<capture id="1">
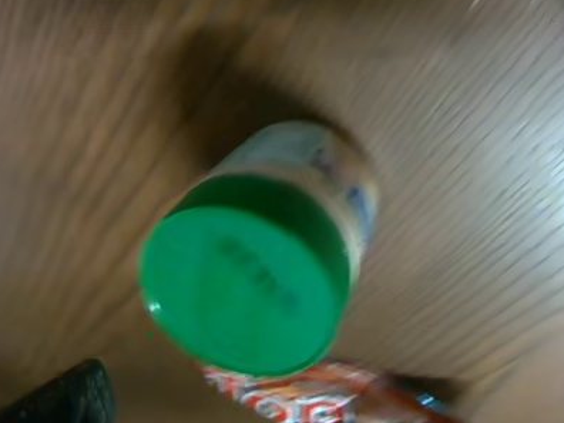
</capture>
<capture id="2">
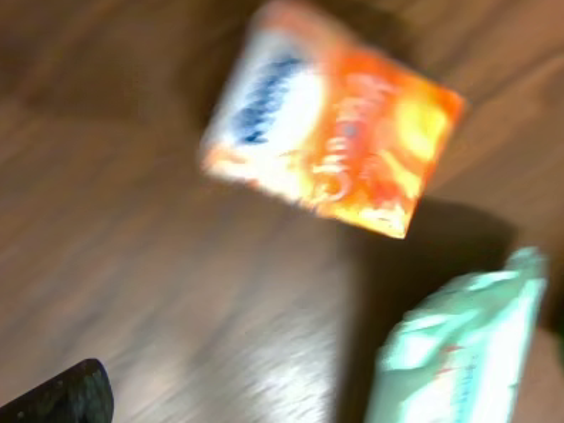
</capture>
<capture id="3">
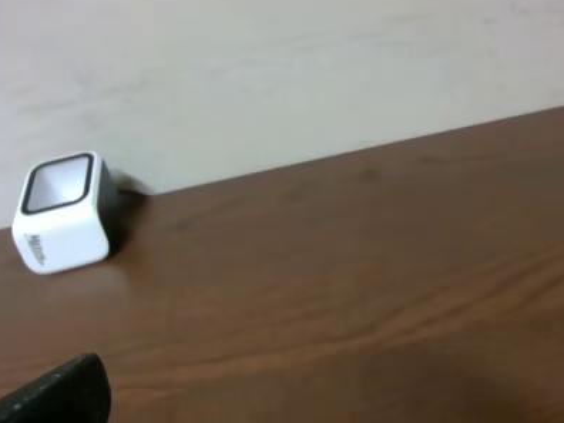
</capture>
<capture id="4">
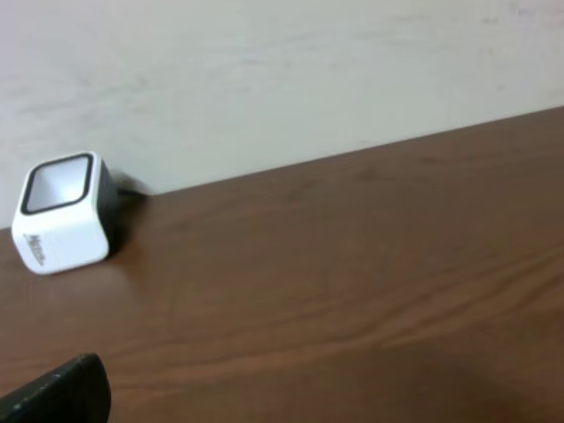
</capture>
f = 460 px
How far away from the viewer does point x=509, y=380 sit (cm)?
Its depth is about 26.3cm.
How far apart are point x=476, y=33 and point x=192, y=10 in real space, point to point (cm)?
About 33.6cm apart.
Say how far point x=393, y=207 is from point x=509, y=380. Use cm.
Straight line: 23.1cm.
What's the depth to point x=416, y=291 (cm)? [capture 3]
About 35.1cm.
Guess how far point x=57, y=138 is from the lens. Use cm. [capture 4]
59.8cm from the camera.
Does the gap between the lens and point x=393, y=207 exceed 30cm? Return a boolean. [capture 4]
True
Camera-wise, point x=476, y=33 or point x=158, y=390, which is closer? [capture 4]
Point x=158, y=390 is nearer.
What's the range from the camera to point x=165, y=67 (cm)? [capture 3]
Estimated at 56.0cm.
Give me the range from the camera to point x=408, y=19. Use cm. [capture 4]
I'd estimate 53.9cm.
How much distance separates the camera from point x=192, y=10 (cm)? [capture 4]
Approximately 53.2cm.
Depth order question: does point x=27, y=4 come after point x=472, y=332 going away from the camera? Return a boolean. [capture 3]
True
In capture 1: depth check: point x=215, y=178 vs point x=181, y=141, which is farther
point x=181, y=141
